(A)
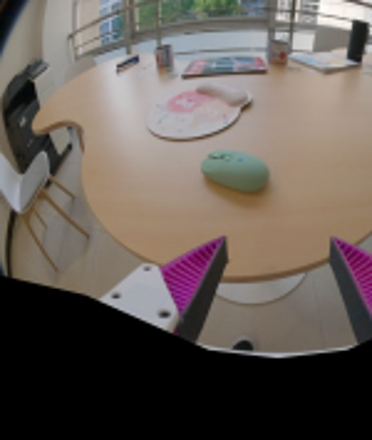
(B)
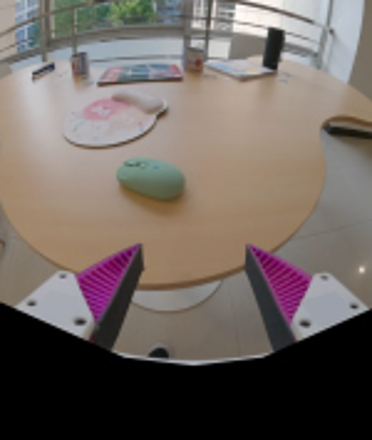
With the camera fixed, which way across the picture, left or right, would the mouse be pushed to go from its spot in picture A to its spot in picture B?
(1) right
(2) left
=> (2) left
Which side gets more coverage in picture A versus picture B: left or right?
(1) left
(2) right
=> (1) left
